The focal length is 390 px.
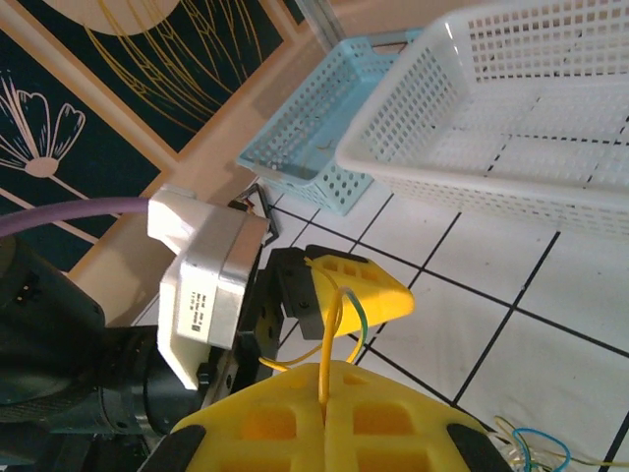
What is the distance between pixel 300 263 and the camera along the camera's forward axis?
0.741 ft

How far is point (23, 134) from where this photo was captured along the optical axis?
21.98 inches

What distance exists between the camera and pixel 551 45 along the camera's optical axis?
1.407ft

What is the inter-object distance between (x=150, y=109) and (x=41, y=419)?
1.881 ft

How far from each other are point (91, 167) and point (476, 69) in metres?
0.59

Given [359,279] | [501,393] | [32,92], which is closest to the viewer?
[359,279]

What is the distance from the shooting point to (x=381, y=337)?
39.2cm

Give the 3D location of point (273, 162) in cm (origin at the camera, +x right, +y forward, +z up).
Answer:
(-6.8, 65.3, 13.0)

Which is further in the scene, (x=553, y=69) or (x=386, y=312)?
(x=553, y=69)

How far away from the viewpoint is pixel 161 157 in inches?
27.02

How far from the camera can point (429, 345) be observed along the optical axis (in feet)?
1.18

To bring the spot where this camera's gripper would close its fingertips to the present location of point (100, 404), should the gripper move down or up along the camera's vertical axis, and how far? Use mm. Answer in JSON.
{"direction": "down", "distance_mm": 44}

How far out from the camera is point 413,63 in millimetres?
477

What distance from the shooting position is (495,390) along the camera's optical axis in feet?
1.02

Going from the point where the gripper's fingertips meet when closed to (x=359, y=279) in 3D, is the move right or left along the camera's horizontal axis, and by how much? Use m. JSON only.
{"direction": "right", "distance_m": 0.024}

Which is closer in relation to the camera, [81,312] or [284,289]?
[81,312]

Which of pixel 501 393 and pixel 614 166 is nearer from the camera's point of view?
pixel 501 393

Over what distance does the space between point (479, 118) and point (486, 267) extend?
220 millimetres

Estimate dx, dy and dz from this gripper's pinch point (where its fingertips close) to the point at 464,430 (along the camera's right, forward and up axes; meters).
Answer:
(0.022, -0.032, 0.004)

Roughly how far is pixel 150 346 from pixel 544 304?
308 mm

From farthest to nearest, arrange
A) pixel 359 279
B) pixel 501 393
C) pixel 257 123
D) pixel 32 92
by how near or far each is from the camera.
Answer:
pixel 257 123 > pixel 32 92 > pixel 501 393 > pixel 359 279

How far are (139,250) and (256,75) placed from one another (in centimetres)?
39.8

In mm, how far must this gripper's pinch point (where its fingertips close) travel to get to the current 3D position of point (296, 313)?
150

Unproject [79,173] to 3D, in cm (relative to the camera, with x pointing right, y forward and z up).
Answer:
(-37.6, 61.6, 10.6)

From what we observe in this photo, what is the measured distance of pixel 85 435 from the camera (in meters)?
0.26

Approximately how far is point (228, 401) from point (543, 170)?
1.403 ft

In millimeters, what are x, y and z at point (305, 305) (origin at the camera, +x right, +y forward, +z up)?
(-6, 239, -40)
